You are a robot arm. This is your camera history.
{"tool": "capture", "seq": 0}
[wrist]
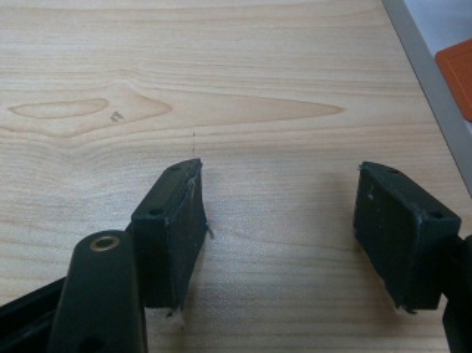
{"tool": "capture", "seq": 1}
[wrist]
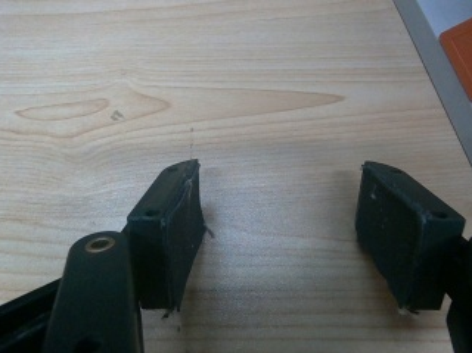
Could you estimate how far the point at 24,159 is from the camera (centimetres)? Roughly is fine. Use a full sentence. The point at 24,159 has a depth from the camera of 12 centimeters.
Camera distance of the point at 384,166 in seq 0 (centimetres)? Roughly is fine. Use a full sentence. The camera is separated from the point at 384,166 in seq 0 by 9 centimeters.
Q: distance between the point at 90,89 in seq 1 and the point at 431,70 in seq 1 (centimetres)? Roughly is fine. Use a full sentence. From the point at 90,89 in seq 1 to the point at 431,70 in seq 1 it is 15 centimeters.
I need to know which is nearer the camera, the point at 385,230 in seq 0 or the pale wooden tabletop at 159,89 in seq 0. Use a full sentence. In the depth comparison of the point at 385,230 in seq 0 and the pale wooden tabletop at 159,89 in seq 0, the closer one is the point at 385,230 in seq 0.
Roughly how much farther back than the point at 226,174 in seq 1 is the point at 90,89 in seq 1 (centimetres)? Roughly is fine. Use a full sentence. Taking the point at 226,174 in seq 1 as the reference, the point at 90,89 in seq 1 is farther away by 2 centimeters.
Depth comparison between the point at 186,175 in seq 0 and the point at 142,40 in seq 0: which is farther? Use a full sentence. Of the point at 186,175 in seq 0 and the point at 142,40 in seq 0, the more distant from the viewpoint is the point at 142,40 in seq 0.
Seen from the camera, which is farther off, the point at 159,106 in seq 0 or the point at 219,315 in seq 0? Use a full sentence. Checking the point at 159,106 in seq 0 against the point at 219,315 in seq 0, the farther from the camera turns out to be the point at 159,106 in seq 0.
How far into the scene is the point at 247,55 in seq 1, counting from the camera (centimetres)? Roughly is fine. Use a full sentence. Looking through the camera, the point at 247,55 in seq 1 is about 15 centimeters away.
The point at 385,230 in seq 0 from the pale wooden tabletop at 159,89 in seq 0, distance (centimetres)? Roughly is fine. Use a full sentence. The distance separating the point at 385,230 in seq 0 and the pale wooden tabletop at 159,89 in seq 0 is roughly 10 centimeters.
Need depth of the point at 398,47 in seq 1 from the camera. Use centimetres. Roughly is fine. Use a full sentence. From where the picture was taken, the point at 398,47 in seq 1 is about 15 centimeters away.
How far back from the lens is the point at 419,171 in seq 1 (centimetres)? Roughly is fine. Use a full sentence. The point at 419,171 in seq 1 appears at a camera distance of 12 centimeters.
